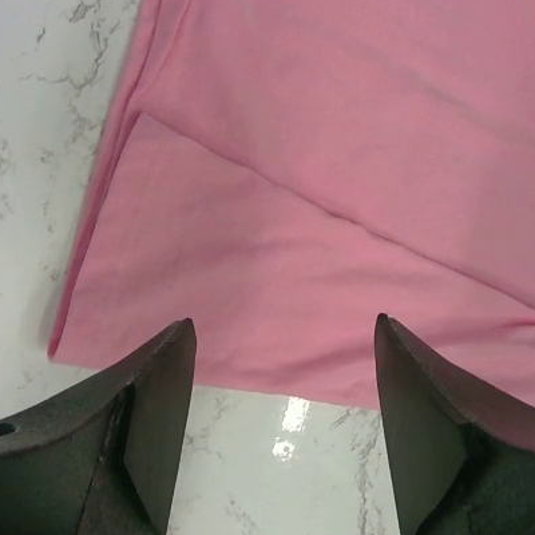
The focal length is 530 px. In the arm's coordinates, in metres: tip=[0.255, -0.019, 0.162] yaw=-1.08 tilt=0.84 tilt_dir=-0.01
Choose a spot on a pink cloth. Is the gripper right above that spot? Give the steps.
Pink cloth: at (359, 130)
Spot straight below the gripper: (150, 257)
Offset right in the picture ≈ 0.134 m
Offset up in the picture ≈ 0.070 m
Picture right, in the arm's axes = (cos(yaw), sin(yaw)) = (cos(-1.08), sin(-1.08)) = (0.471, -0.882)
Picture up, in the arm's axes = (-sin(yaw), cos(yaw)) = (0.882, 0.471)
Move = offset right · picture right + offset up · picture up = 0.134 · (0.471, -0.882) + 0.070 · (0.882, 0.471) = (0.125, -0.085) m
Goal = tip + move = (0.255, -0.019) + (0.125, -0.085) = (0.380, -0.104) m
Length of the move = √(0.125² + (-0.085)²) = 0.151 m
Lined up (within 0.02 m)? 0.151 ≥ 0.02, so no
